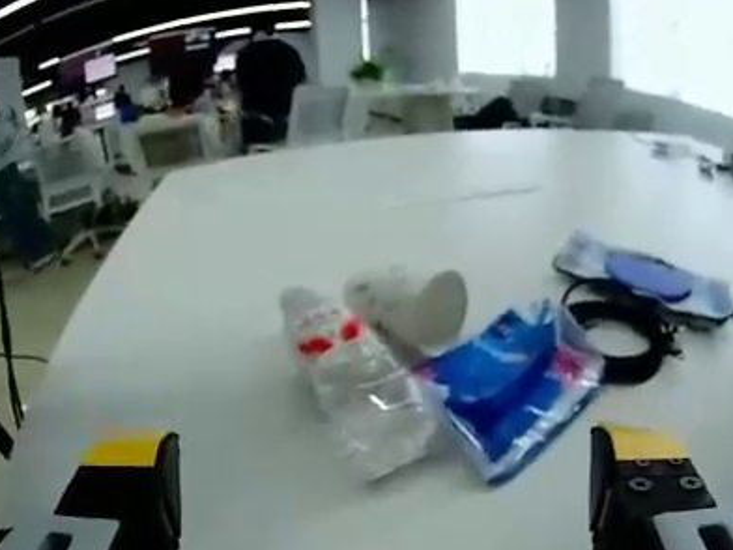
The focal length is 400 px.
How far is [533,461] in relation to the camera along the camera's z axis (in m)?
0.213

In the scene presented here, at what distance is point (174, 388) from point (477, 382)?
0.233 m

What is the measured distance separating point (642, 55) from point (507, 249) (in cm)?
276.7

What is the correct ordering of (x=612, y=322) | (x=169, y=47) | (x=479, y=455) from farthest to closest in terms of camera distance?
1. (x=169, y=47)
2. (x=612, y=322)
3. (x=479, y=455)

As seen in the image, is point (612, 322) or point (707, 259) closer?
point (612, 322)

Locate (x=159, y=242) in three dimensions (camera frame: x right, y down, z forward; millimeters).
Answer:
(-324, -50, 563)

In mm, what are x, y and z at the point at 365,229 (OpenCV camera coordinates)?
(-1, -63, 546)

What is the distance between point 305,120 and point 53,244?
7.599 ft

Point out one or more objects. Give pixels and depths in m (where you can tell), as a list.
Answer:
- bottle [352, 382]: 0.232 m
- cup [412, 307]: 0.275 m
- blue bag [511, 386]: 0.243 m
- pouch [642, 287]: 0.339 m
- desk [298, 236]: 0.539 m
- cable [619, 339]

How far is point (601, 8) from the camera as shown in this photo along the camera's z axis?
2.136 meters

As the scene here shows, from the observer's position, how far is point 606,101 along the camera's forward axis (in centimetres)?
185.0

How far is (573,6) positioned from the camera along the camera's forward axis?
2383mm

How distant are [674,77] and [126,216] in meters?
4.119

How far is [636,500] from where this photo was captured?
0.059m

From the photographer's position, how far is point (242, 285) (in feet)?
1.406

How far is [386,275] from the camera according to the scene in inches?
11.90

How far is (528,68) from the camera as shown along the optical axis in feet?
10.471

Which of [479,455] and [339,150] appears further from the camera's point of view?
[339,150]
